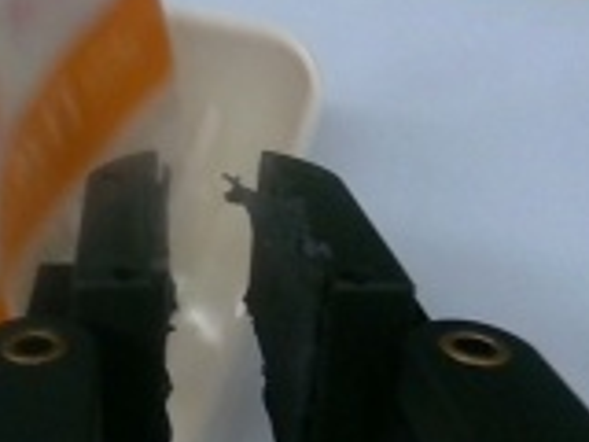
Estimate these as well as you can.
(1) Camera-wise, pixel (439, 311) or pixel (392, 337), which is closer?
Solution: Pixel (392, 337).
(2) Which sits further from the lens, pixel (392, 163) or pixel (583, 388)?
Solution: Pixel (392, 163).
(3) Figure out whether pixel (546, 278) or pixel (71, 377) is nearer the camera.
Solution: Pixel (71, 377).
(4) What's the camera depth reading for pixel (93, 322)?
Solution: 7.6 cm.
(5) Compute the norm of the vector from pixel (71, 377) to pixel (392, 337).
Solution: 3.1 cm.
